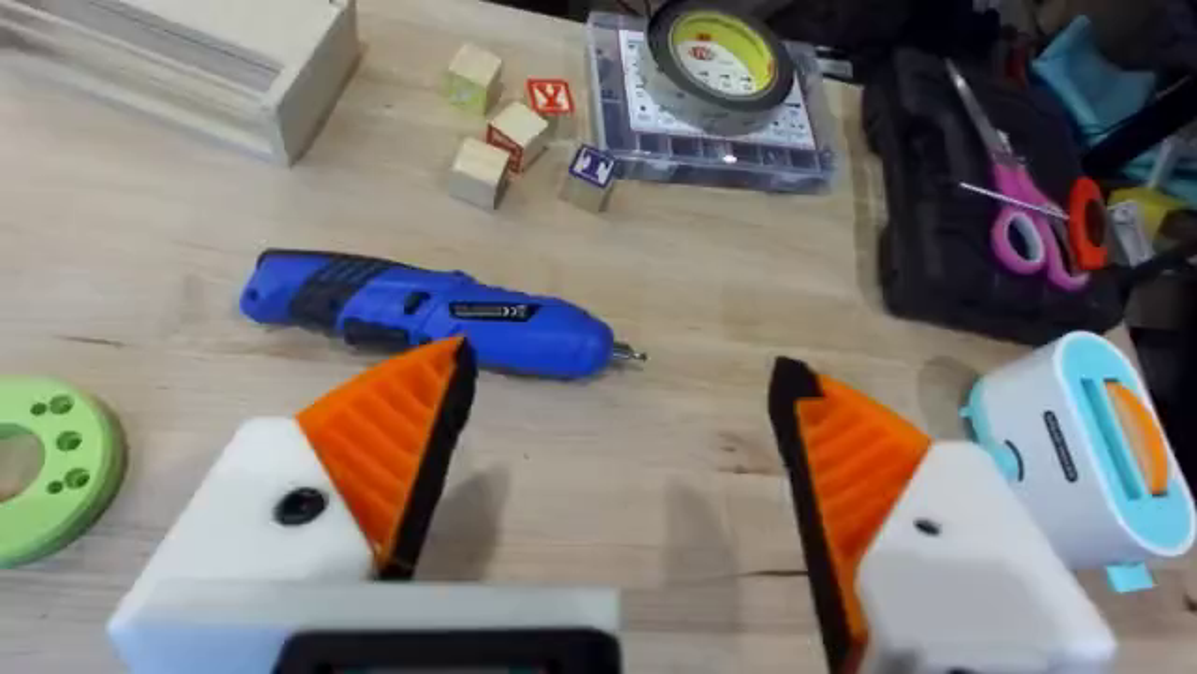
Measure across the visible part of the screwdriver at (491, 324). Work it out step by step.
Physical size ≈ 22.2 cm
Endpoints: (246, 281), (633, 349)
Size in pixels = √((633 − 246)² + (349 − 281)²) = 393 px
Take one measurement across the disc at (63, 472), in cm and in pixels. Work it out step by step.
Physical size ≈ 7.7 cm
Endpoints: (63, 382), (63, 545)
Size in pixels = 545 − 382 = 163 px
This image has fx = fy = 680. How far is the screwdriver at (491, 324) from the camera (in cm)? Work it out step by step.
Depth = focal length × physical size ÷ size in pixels = 680 × 22.2 ÷ 393 = 38.4 cm
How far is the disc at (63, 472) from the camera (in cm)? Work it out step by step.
Depth = focal length × physical size ÷ size in pixels = 680 × 7.7 ÷ 163 = 32.1 cm
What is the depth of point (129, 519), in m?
0.332
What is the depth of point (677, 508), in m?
0.407
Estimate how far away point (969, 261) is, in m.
0.468
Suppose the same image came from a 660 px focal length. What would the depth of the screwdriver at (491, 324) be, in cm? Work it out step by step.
Depth = focal length × physical size ÷ size in pixels = 660 × 22.2 ÷ 393 = 37.3 cm
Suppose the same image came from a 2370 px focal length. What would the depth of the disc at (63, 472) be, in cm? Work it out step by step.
Depth = focal length × physical size ÷ size in pixels = 2370 × 7.7 ÷ 163 = 112.0 cm
